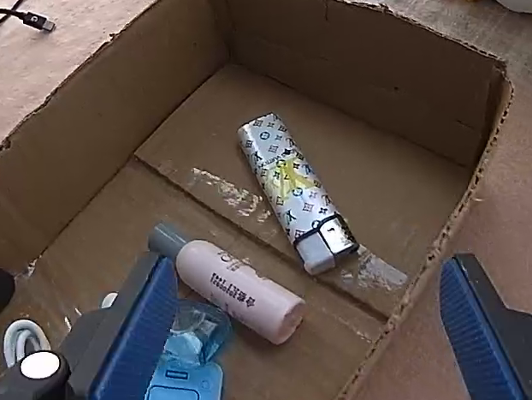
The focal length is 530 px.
Where is the white patterned lighter relative to the cardboard box seen at (396, 112) in the image, left or right? left
Tell me if the white patterned lighter is up or down from the cardboard box seen at (396, 112) in this photo. down
At a 0.037 metres opening, is the white patterned lighter too wide for the gripper fingers? Yes or no? no
